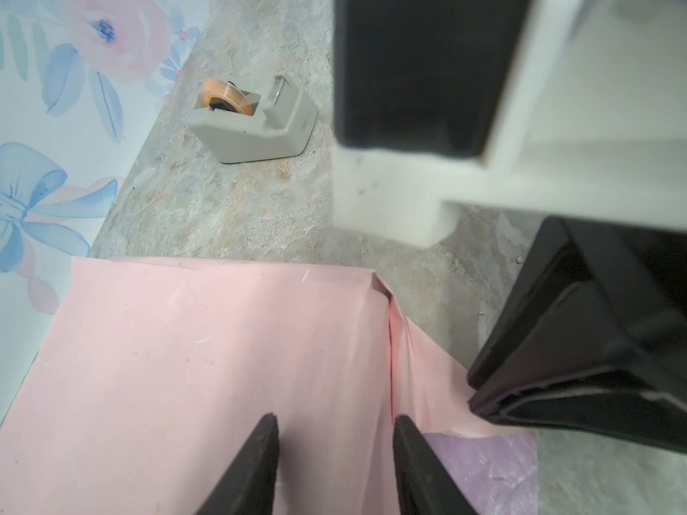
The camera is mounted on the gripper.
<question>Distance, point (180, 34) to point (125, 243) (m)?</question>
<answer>Around 0.361 metres</answer>
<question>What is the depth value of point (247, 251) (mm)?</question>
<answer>Around 247 millimetres</answer>
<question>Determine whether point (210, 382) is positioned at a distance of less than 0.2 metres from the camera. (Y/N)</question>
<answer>Y</answer>
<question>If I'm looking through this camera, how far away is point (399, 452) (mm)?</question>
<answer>Around 84 millimetres</answer>
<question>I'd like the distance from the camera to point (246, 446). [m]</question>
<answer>Around 0.076 metres</answer>
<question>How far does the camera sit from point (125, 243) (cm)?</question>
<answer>Around 34.1 centimetres</answer>
